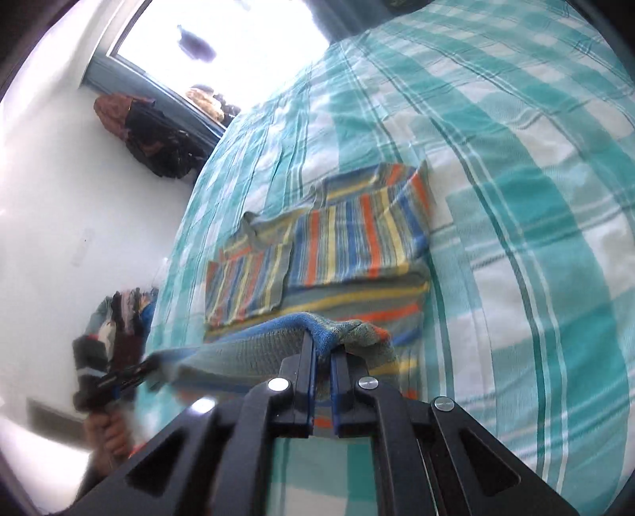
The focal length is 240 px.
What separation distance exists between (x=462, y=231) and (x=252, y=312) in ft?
0.95

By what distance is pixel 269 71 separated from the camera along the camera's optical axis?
6.229ft

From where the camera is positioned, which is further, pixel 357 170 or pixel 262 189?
pixel 262 189

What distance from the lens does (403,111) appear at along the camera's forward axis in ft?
1.11

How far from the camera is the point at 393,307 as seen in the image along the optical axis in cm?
22.0

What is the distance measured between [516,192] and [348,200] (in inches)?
8.46

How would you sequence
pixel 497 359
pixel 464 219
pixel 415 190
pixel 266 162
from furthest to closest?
pixel 266 162
pixel 415 190
pixel 464 219
pixel 497 359

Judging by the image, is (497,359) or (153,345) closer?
(497,359)

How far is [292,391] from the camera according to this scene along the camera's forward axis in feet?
0.24

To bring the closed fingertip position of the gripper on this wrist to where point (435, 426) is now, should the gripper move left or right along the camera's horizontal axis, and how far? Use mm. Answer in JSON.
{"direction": "right", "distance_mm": 33}

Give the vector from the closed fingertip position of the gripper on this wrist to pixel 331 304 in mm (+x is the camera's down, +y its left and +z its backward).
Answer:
(-3, -11, -133)

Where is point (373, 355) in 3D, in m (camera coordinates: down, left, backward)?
(0.045, -0.029, -0.125)

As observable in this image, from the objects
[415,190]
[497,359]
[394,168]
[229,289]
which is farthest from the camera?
[229,289]

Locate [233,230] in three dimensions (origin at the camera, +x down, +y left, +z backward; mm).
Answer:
(-93, 185, -497)

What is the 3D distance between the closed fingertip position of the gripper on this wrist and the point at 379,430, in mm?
75

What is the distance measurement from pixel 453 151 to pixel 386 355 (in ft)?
0.89

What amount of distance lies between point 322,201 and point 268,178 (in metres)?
0.22

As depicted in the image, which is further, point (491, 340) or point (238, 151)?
point (238, 151)

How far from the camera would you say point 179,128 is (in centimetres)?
182.2

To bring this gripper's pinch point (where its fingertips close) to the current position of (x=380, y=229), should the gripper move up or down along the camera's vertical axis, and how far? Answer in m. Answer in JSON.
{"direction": "up", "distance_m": 0.086}

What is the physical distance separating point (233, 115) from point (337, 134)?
2.77 metres

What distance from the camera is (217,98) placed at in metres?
2.21

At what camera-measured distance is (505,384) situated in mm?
131

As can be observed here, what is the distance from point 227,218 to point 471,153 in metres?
0.52

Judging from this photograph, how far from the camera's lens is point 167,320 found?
0.60 m

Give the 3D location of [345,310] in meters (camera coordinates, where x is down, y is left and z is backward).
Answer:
(0.039, -0.026, -0.250)

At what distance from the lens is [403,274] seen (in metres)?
0.22
